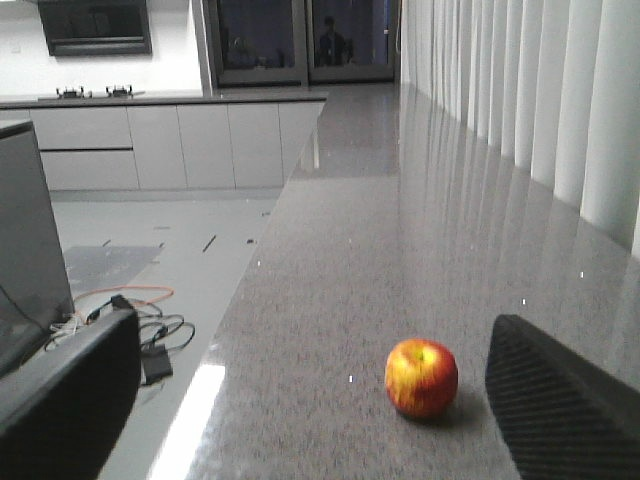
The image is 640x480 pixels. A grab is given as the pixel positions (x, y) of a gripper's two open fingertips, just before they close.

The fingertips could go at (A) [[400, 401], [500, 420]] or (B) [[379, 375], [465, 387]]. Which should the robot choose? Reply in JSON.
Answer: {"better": "B", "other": "slips"}

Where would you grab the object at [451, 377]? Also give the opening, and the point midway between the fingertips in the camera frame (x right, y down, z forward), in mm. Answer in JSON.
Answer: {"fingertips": [[376, 377], [468, 386]], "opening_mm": 90, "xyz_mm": [104, 158, 496]}

